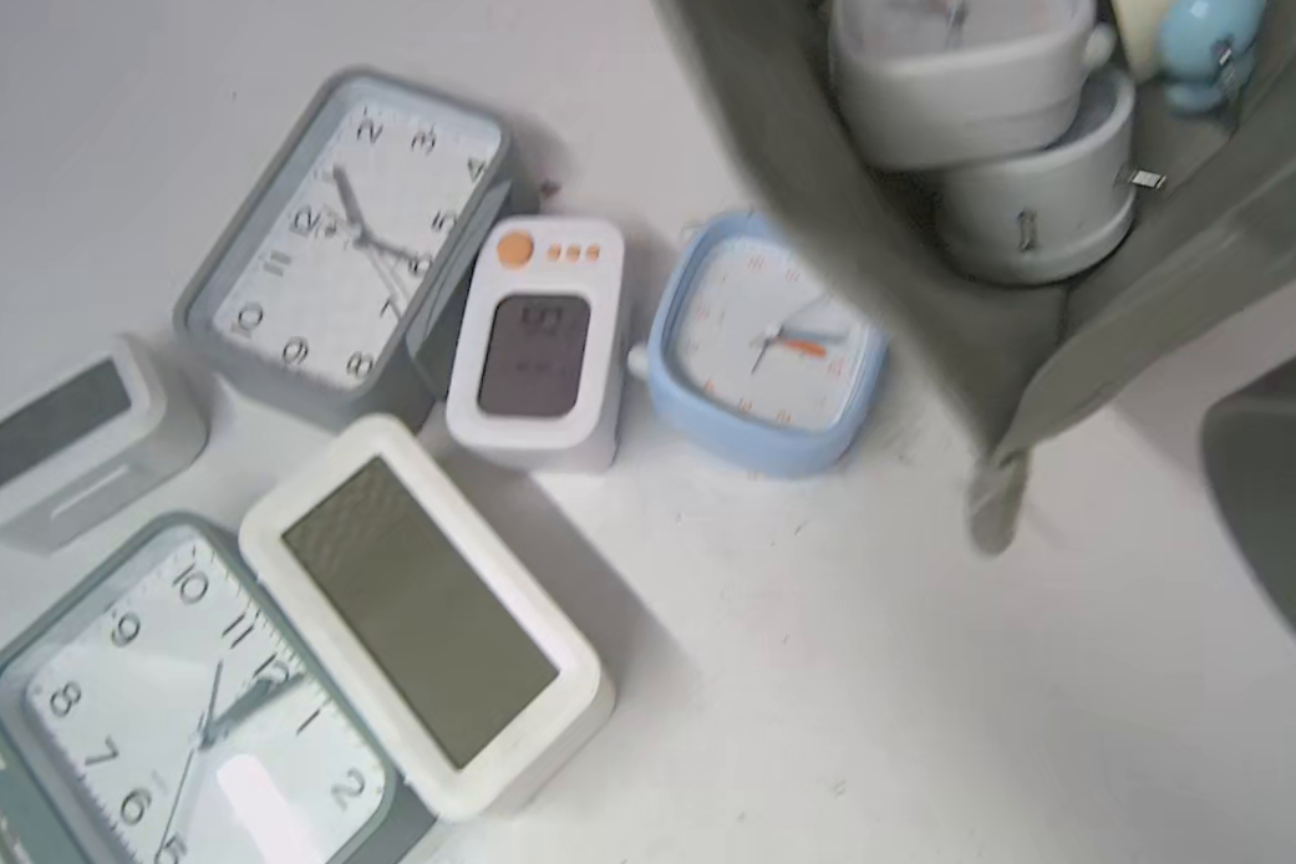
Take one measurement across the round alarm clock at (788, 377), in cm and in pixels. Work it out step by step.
True size ≈ 10.0 cm
Edge pixels: (669, 282), (857, 432)
Size in pixels = √((857 - 669)² + (432 - 282)²) = 241 px
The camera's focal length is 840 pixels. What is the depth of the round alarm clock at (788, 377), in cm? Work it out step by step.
Distance = focal length · true size / size in pixels = 840 · 10.0 / 241 = 34.9 cm
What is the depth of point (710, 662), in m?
0.337
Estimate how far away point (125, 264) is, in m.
0.415
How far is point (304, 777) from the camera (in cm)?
29.1
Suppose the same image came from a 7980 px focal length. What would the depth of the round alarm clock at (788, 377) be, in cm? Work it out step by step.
Distance = focal length · true size / size in pixels = 7980 · 10.0 / 241 = 331.1 cm
